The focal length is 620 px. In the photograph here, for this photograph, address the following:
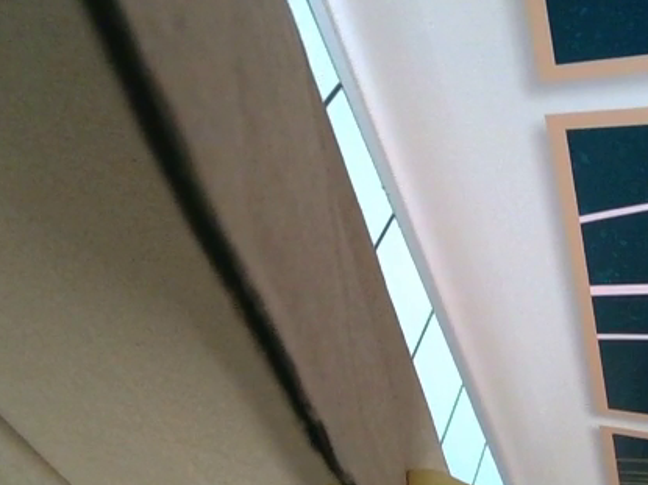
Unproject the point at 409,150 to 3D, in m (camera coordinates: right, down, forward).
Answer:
(0.058, -0.062, 0.417)

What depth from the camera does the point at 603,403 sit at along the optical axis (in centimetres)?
53.6

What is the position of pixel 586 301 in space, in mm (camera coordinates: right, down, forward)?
(201, 45, 456)

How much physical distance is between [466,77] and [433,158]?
6.7 cm

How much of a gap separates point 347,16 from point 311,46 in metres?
0.039

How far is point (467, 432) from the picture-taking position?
546 millimetres

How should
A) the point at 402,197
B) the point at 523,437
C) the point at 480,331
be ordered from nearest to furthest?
1. the point at 402,197
2. the point at 480,331
3. the point at 523,437

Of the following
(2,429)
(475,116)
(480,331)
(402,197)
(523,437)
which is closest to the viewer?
(2,429)

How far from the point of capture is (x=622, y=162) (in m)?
0.362

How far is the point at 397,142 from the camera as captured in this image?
0.413 m

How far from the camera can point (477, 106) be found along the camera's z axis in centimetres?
37.9

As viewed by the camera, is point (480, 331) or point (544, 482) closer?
point (480, 331)

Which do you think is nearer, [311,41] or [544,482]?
[311,41]

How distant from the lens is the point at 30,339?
0.187 meters

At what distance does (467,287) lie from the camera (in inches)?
19.55

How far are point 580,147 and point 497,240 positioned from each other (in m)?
0.103

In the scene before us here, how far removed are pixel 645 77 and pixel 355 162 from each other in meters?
0.168

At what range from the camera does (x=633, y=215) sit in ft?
1.260

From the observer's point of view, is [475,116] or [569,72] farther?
[475,116]

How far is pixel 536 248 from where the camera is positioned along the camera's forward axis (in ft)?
1.442

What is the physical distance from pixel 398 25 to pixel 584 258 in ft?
0.680

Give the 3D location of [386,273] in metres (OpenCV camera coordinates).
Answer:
(0.042, 0.021, 0.414)
